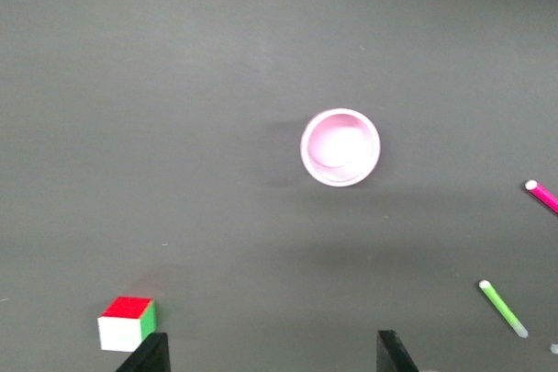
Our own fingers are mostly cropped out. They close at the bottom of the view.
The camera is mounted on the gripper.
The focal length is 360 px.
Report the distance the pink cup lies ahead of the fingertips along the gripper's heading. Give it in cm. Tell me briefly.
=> Approx. 35cm.
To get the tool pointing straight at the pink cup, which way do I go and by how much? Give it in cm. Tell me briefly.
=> It needs 7cm to the right and 13cm up.
